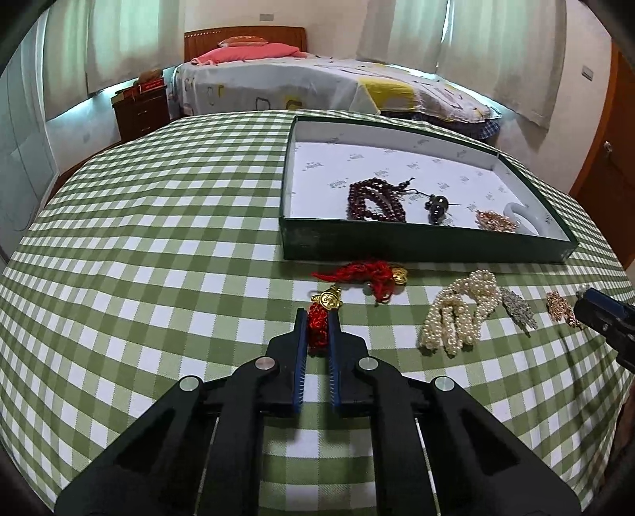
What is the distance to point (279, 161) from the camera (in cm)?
25.6

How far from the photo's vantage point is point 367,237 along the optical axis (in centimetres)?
14.4

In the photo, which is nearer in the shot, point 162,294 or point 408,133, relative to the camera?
point 162,294

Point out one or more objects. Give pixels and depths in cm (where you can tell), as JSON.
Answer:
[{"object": "red tassel charm", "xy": [318, 328], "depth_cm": 12.0}, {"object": "dark red bead strand", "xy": [375, 201]}, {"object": "gold ornament", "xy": [326, 299], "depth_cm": 13.6}, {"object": "green tray", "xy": [417, 246], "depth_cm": 15.2}, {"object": "black bead charm", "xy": [437, 206], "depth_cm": 19.8}]

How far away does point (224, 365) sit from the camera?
11.0cm

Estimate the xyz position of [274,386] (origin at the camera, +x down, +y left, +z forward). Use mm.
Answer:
(42, 14, 71)

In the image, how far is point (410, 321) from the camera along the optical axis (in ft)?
0.445

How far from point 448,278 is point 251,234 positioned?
0.486ft

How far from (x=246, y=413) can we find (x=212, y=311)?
0.285 ft

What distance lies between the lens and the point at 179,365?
0.106 meters

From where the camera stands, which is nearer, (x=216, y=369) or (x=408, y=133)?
(x=216, y=369)

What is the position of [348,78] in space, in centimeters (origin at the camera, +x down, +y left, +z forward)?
(-41.5, -7.2, 45.9)

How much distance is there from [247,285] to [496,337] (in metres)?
0.170

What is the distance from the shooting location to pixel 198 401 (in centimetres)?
5.8

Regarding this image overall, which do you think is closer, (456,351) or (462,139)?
(456,351)

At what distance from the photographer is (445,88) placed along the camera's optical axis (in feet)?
3.302

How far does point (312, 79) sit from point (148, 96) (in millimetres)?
1656

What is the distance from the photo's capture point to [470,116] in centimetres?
88.8
